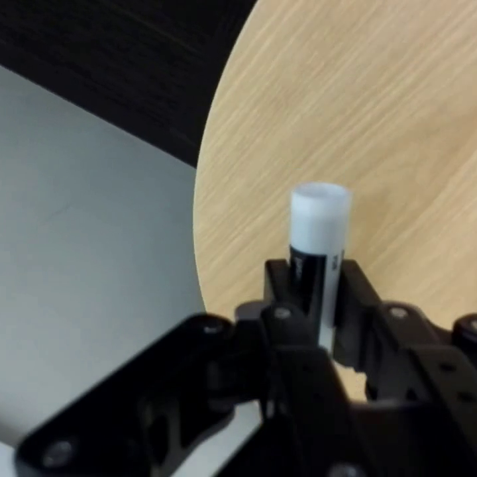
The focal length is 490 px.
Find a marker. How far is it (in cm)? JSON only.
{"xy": [319, 197], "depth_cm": 15.2}
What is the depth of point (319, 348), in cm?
10.4
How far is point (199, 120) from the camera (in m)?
1.154
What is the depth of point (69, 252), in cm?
71.1
